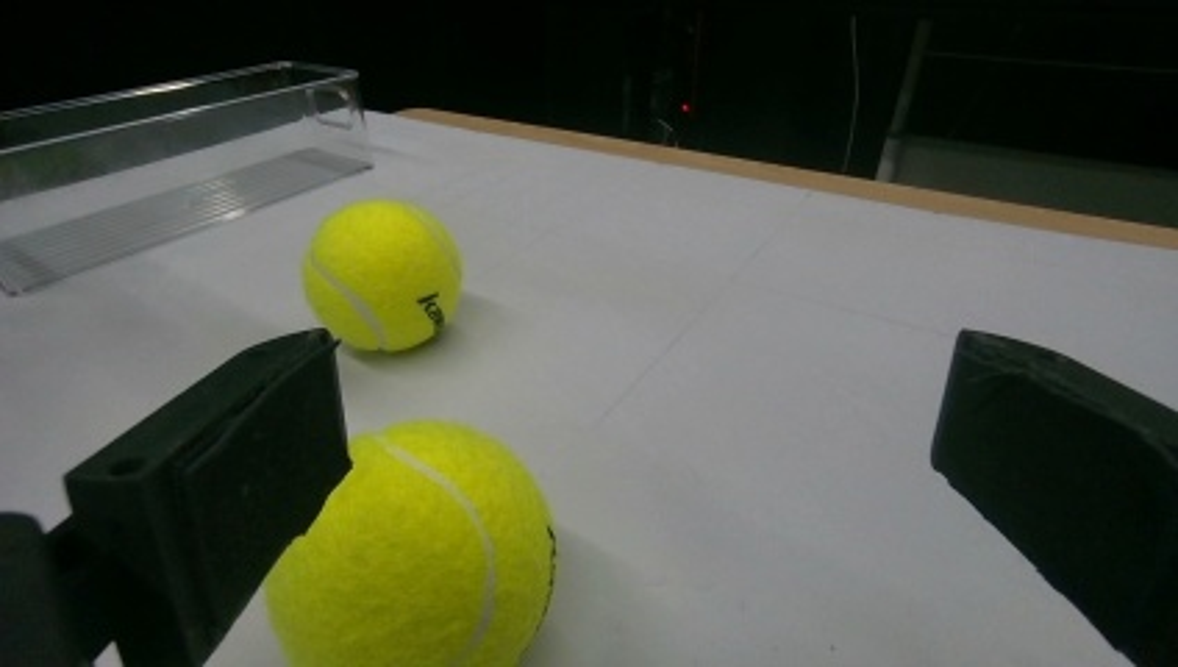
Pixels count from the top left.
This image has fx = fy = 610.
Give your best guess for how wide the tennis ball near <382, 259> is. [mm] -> 62
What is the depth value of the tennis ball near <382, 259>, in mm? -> 239
